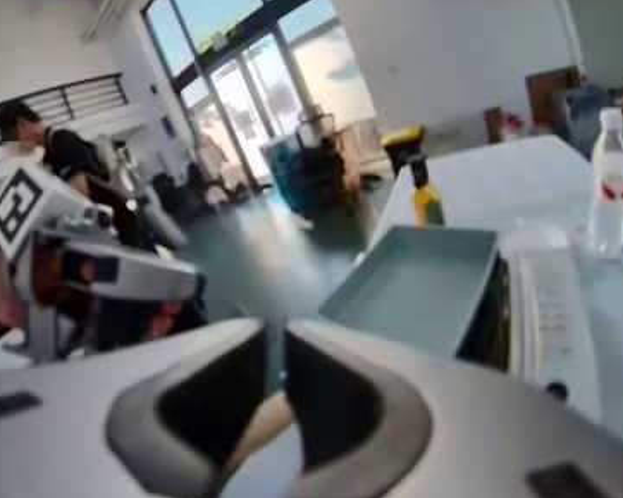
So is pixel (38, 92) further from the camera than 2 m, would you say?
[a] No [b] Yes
b

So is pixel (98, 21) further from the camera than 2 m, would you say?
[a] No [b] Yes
b

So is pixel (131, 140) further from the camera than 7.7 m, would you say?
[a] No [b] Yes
a

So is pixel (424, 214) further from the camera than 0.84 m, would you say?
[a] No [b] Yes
a

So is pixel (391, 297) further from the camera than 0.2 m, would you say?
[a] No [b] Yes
b

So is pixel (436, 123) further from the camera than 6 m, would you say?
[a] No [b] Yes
a

